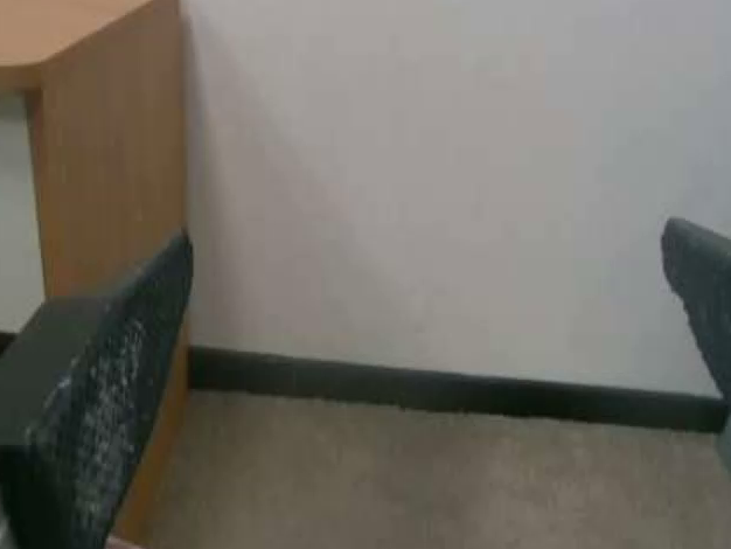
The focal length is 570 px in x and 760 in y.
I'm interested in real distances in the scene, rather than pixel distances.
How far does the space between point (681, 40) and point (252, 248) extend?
58.6 centimetres

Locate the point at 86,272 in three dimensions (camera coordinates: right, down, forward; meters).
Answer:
(-0.230, -0.001, 0.473)

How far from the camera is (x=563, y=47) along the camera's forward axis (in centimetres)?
68.4

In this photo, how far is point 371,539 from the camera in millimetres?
712

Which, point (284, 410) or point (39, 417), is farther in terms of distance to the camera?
point (284, 410)

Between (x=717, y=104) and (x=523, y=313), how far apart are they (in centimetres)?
32.6

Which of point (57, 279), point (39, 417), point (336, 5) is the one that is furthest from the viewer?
point (336, 5)

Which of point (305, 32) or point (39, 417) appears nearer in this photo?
point (39, 417)

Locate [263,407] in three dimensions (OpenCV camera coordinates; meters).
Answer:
(-0.147, 0.143, 0.834)

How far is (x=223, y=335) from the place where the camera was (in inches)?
32.50

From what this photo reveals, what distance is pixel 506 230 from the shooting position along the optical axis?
0.772 metres

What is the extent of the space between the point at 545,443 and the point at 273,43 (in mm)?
581

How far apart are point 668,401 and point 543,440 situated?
208 millimetres

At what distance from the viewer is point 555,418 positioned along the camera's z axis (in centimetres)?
88.7

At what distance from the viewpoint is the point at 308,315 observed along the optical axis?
2.678ft

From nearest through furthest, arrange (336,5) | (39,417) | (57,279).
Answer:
(39,417) → (57,279) → (336,5)

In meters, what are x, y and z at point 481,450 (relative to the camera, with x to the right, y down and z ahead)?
(0.169, 0.191, 0.830)

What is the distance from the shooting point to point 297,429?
2.674 ft

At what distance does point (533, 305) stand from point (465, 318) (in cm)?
9.8

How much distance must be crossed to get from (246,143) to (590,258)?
1.592ft

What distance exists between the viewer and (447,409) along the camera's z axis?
873 millimetres

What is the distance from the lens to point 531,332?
32.77 inches

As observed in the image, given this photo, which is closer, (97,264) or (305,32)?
(97,264)
